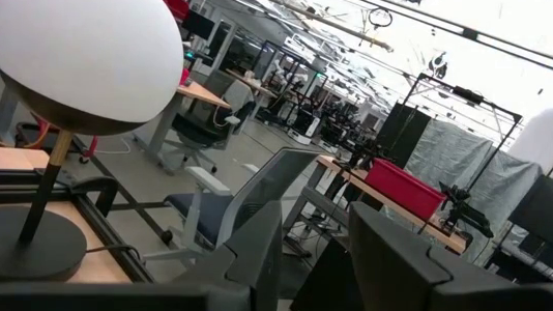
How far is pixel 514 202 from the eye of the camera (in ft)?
11.732

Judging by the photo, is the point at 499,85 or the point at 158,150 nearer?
the point at 158,150

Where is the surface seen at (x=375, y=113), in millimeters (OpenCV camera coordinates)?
(1507, -638, 5046)

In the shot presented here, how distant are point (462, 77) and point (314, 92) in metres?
2.122

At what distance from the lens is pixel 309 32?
17.536ft

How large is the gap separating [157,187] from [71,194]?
2.210 meters

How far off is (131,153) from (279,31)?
3.443 metres

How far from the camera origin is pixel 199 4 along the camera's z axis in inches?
213.47

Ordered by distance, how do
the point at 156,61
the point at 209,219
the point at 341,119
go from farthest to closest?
the point at 341,119
the point at 209,219
the point at 156,61

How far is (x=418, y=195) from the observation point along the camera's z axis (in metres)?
2.390

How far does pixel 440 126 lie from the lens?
3.786 m

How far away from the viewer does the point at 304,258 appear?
282.7 centimetres

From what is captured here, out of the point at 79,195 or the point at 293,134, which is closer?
the point at 79,195

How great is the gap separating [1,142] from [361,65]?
4.499m

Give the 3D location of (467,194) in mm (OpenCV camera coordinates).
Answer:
(1458, 295, 2500)

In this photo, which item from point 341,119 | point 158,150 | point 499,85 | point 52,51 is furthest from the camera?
point 341,119

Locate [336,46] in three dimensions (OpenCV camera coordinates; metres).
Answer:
(0.939, -1.717, 5.221)

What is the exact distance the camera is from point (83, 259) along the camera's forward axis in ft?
1.659

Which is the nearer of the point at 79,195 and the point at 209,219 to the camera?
the point at 79,195

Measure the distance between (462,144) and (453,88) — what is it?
41.46 inches

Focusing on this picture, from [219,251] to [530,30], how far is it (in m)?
4.863

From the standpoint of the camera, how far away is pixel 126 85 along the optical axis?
1.191ft

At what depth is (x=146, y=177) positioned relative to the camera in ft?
9.059
